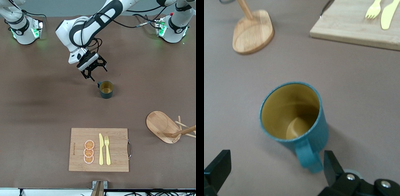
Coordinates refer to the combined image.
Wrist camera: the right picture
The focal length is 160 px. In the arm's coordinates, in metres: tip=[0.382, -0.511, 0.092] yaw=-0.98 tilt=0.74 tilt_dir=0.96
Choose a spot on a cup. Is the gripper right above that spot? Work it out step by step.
Cup: at (292, 112)
Where the gripper would land: (301, 173)
Error right in the image ≈ -0.002 m
Error up in the image ≈ 0.090 m
Image right, in the arm's axes = (cos(yaw), sin(yaw)) = (cos(-0.98), sin(-0.98)) = (0.557, -0.830)
Image up, in the arm's axes = (-sin(yaw), cos(yaw)) = (0.830, 0.557)
Move = error right × image right + error up × image up = -0.002 × (0.557, -0.830) + 0.090 × (0.830, 0.557) = (0.074, 0.052) m
Goal = tip + move = (0.382, -0.511) + (0.074, 0.052) = (0.456, -0.459) m
Length of the move = √(0.074² + 0.052²) = 0.090 m
Lined up (within 0.02 m)? 0.090 ≥ 0.02, so no
